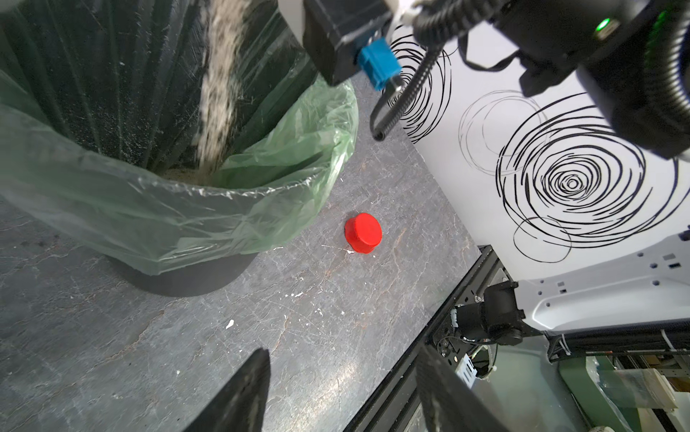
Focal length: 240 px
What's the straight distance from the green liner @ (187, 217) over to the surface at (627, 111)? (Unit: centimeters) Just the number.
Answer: 24.6
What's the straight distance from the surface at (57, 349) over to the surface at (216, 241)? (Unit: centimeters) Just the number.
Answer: 23.7
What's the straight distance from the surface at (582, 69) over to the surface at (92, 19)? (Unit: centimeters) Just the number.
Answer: 32.2
